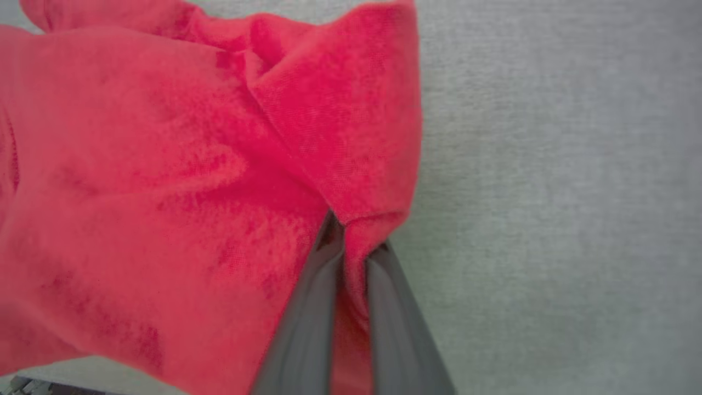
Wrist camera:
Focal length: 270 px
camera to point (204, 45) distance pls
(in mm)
About 123 mm.
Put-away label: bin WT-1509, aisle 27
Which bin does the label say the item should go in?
The label says it should go in bin WT-1509.
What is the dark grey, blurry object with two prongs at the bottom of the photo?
It is the gripper, with its two fingers reaching into the view.
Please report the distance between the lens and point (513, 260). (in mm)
About 119 mm.
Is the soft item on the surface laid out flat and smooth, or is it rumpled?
It is rumpled, with folds and creases in it.
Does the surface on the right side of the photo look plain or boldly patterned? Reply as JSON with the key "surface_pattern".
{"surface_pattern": "plain"}
